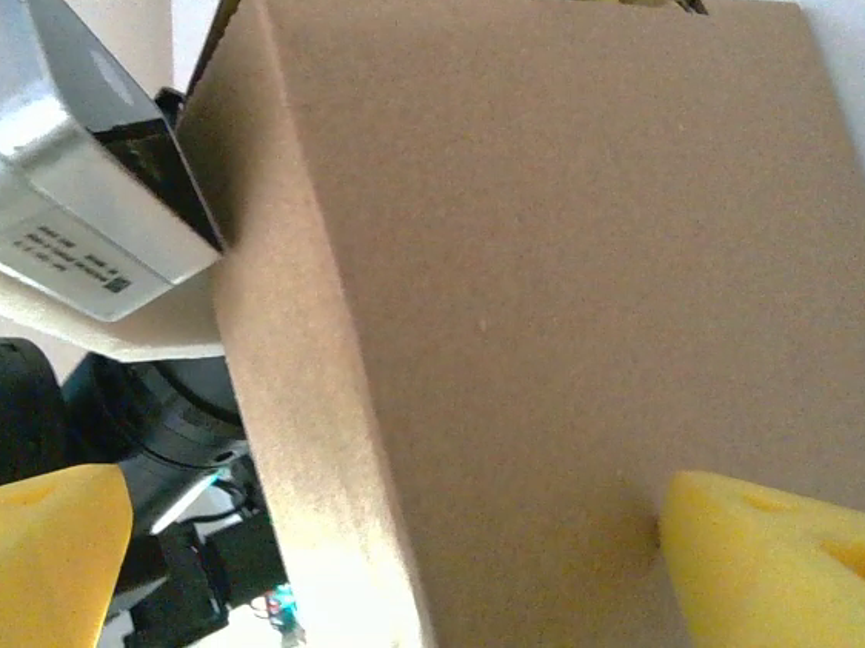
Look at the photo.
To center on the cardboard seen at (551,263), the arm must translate right.
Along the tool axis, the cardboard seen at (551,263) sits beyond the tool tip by 1.9 centimetres.
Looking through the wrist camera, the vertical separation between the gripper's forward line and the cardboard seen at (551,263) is 3.1 centimetres up.
